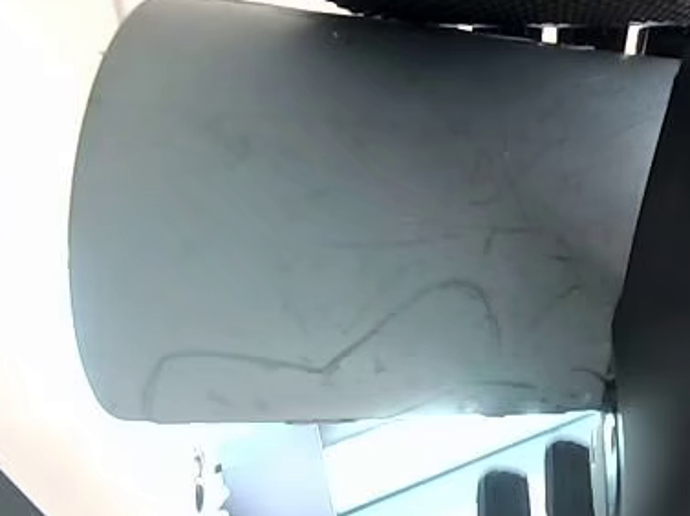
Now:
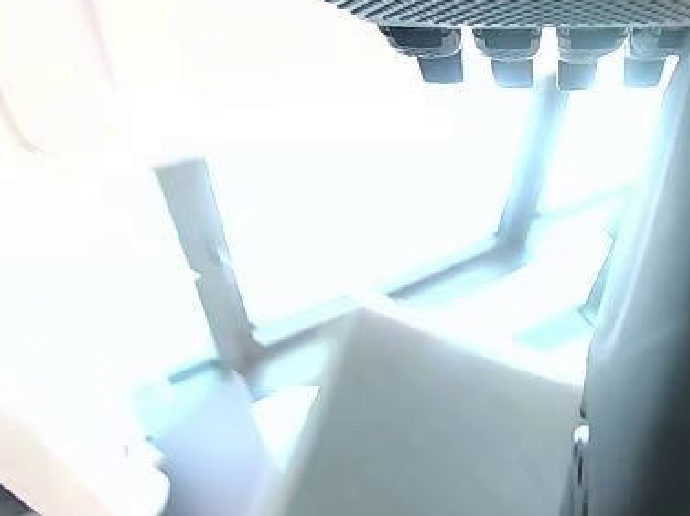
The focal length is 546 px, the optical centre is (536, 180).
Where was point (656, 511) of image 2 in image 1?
on the gripper
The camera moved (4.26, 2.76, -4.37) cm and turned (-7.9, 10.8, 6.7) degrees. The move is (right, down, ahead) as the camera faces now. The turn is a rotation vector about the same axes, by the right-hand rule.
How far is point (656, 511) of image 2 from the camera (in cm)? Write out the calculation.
In image 1: it moves with the camera, so can't triangulate
Depth ≈ 5.8 cm
